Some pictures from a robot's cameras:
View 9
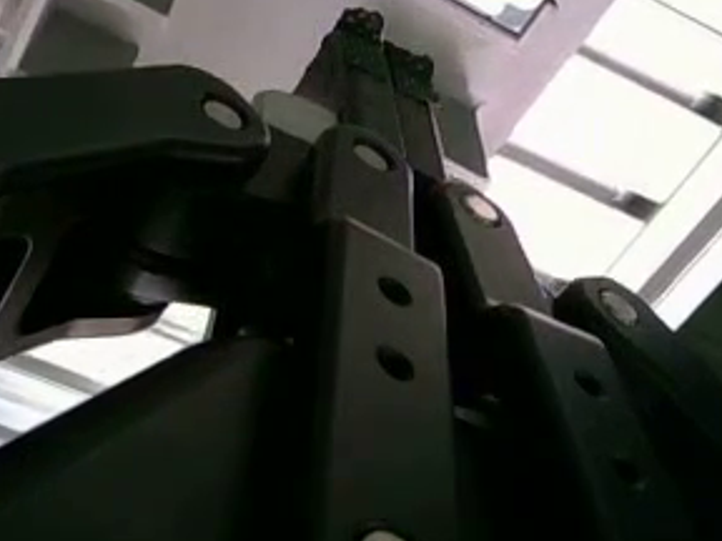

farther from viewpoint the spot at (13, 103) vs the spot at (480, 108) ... The spot at (480, 108).
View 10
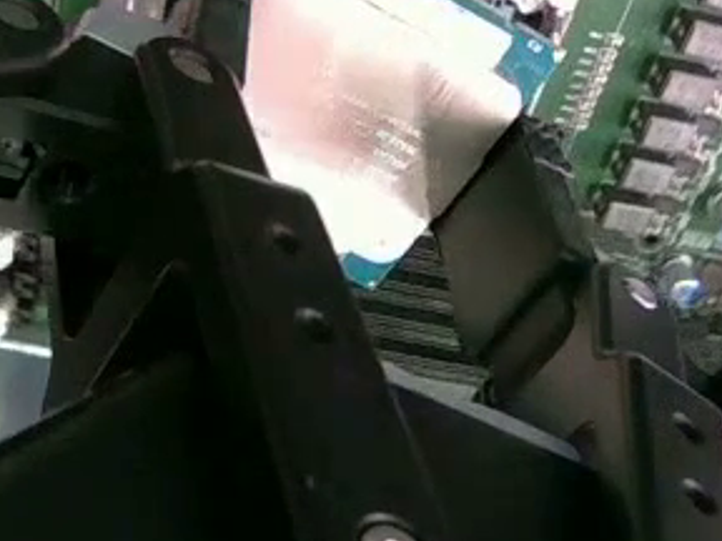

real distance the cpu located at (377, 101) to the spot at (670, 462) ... 6.9 centimeters.
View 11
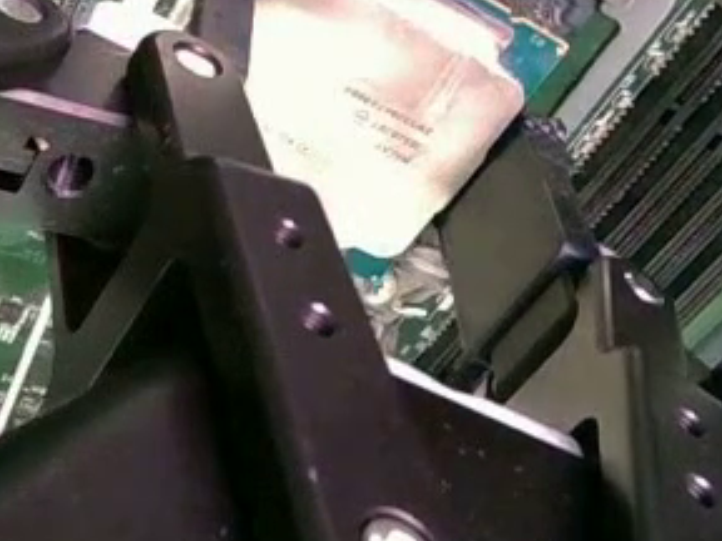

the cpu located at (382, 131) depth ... 14.8 centimeters.
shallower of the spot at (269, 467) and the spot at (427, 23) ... The spot at (269, 467).
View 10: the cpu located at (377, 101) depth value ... 14.0 centimeters.
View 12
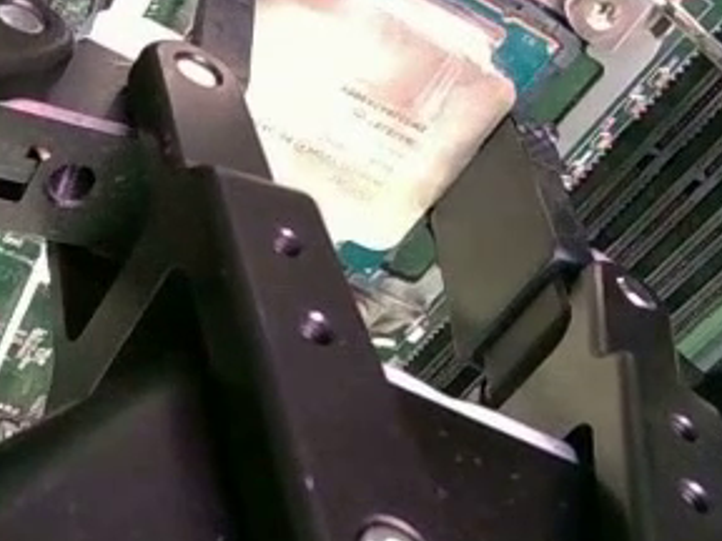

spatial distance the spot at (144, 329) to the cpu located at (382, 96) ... 6.9 centimeters.
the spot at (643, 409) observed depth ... 9.7 centimeters.
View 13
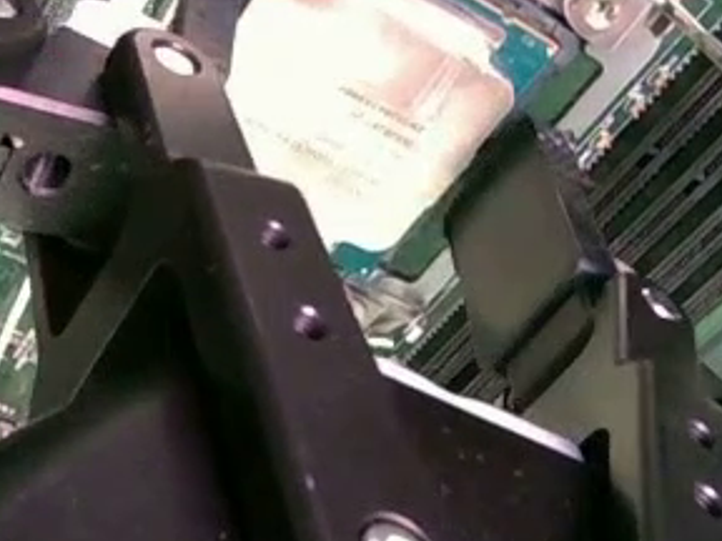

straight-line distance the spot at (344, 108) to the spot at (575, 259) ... 4.5 centimeters.
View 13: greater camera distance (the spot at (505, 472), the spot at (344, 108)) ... The spot at (344, 108).
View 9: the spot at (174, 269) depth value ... 11.2 centimeters.
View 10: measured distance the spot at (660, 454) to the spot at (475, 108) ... 6.6 centimeters.
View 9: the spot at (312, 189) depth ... 11.4 centimeters.
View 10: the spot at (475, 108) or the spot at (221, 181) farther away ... The spot at (475, 108).
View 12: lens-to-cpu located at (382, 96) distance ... 14.7 centimeters.
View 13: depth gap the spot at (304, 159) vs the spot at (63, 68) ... 4.7 centimeters.
